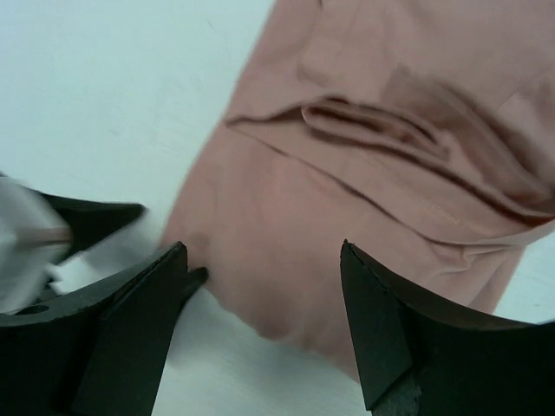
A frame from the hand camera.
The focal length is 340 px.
far object the spot at pixel x=134, y=297 vs the spot at pixel x=448, y=45:
the spot at pixel x=448, y=45
point-to-point distance the spot at pixel x=448, y=45–the spot at pixel x=428, y=188:
0.109 m
the spot at pixel x=191, y=144 z-depth:
0.289 m
